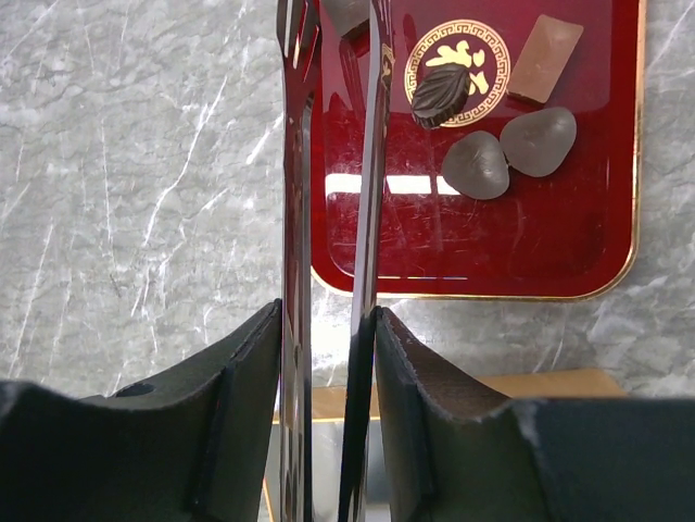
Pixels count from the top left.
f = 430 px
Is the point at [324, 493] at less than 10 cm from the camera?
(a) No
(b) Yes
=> a
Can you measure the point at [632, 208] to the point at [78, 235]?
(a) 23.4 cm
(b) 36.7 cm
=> b
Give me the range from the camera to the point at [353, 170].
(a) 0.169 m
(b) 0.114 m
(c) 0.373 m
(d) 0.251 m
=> d
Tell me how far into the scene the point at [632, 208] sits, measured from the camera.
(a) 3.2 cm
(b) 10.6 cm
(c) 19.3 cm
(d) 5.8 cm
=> c
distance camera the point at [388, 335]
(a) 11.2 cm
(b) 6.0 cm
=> a
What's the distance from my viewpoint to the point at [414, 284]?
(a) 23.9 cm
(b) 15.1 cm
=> a
